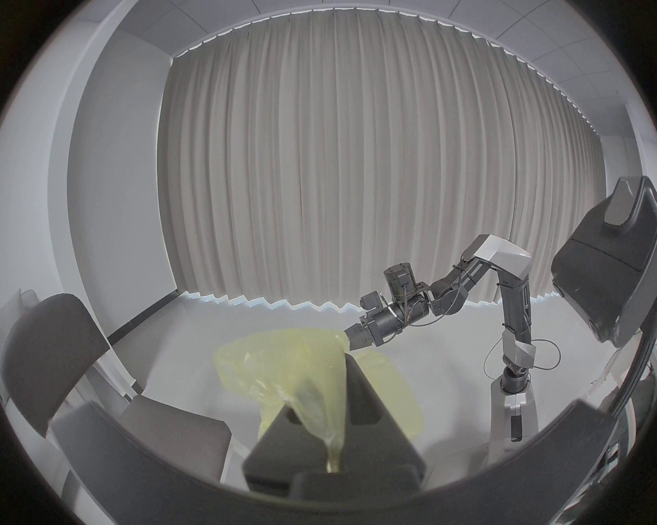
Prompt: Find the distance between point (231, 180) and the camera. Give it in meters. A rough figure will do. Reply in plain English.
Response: The depth of point (231, 180) is 1.2 m.

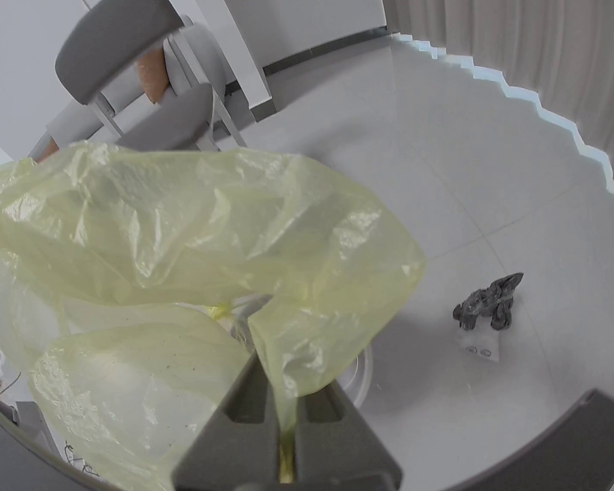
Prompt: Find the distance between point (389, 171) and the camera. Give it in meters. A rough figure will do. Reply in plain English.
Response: The depth of point (389, 171) is 0.7 m.

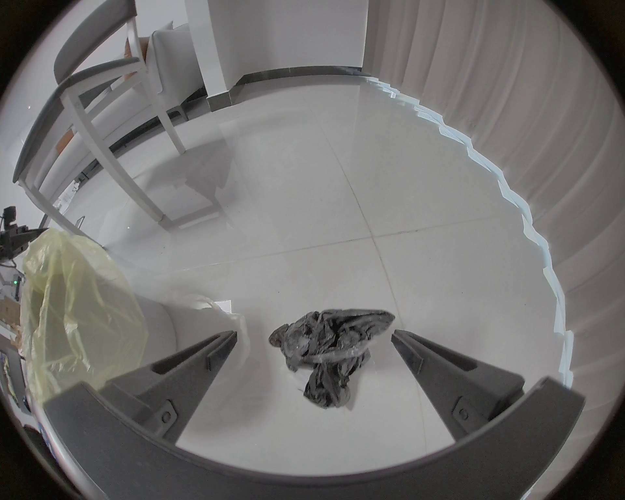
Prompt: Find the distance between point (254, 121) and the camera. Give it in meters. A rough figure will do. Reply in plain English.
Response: The depth of point (254, 121) is 0.6 m.

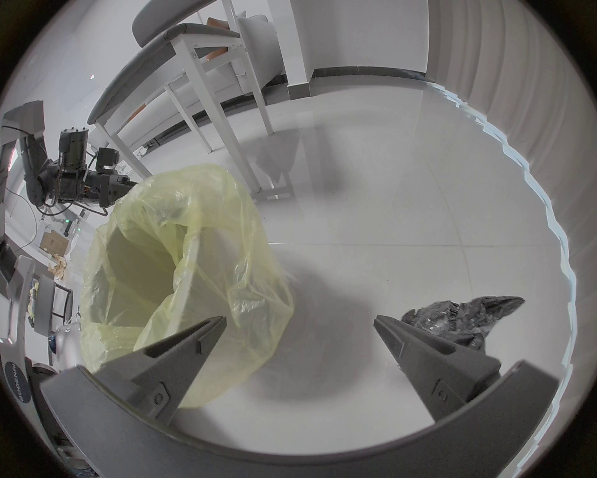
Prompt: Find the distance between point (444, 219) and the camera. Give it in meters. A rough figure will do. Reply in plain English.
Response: The depth of point (444, 219) is 0.3 m.

